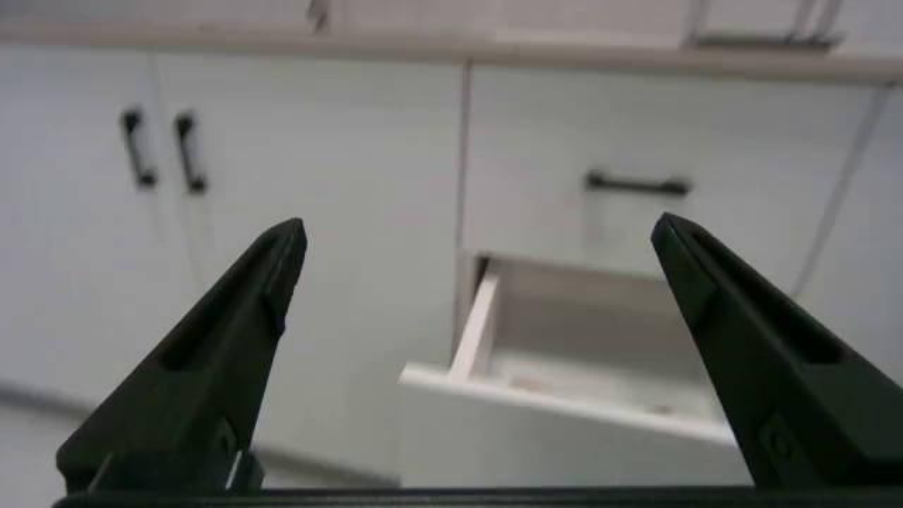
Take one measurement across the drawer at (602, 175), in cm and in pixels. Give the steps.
Physical span ≈ 36.7 cm
Edge pixels: (467, 167), (831, 189)
Span in the image = √((831 - 467)² + (189 - 167)²) = 365 px
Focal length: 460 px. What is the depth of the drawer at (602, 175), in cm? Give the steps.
Distance = focal length × physical span / span in the image = 460 × 36.7 / 365 = 46.3 cm
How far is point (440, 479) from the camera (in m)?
0.394
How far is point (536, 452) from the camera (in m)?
0.360
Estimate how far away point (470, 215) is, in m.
0.545
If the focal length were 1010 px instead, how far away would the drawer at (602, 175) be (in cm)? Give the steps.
Distance = focal length × physical span / span in the image = 1010 × 36.7 / 365 = 101.6 cm
